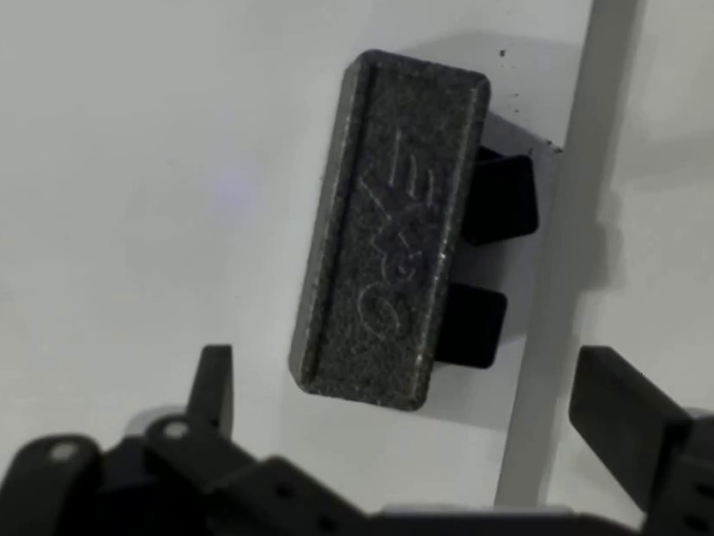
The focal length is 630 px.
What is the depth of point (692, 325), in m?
0.34
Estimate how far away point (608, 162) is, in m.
0.32
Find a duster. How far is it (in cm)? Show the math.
Pixel: (388, 236)
Endpoints: (390, 407), (456, 67)
Size in the image = √((456 − 390)² + (407 − 67)²) = 346 px
Real size ≈ 12.5 cm
Depth = focal length × real size ÷ size in the image = 630 × 12.5 ÷ 346 = 22.8 cm
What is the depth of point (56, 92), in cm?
22.3
